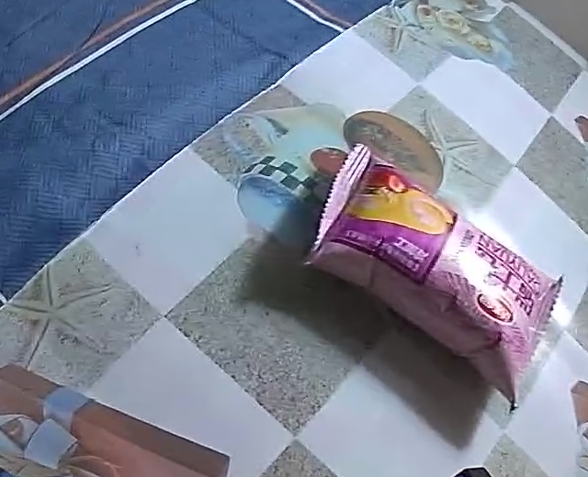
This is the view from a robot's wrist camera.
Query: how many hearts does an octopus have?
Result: three
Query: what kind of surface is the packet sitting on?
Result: a grey and white checkered surface with printed pictures
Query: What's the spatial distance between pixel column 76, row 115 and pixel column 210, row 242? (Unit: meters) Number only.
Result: 0.089
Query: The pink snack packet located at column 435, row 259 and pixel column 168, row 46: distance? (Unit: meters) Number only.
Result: 0.169
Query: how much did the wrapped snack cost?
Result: can't tell from the photo
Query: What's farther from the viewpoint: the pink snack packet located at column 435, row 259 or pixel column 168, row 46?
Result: pixel column 168, row 46
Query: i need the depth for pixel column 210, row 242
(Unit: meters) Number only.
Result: 0.222
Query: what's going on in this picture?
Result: a shiny wrapped snack lies on a checkered, starfish-patterned surface, with a blue striped cloth in the upper left corner.
